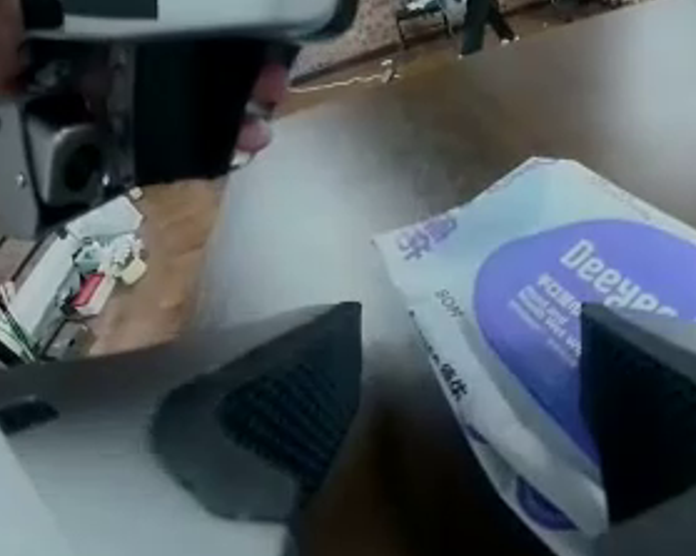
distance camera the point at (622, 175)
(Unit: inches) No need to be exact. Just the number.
7
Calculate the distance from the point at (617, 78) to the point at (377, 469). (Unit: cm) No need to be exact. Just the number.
31
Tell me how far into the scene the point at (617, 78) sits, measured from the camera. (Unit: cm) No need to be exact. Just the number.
22
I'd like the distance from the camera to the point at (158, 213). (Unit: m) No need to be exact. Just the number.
2.40
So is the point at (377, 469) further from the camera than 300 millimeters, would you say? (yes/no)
no
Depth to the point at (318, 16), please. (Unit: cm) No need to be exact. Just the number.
8
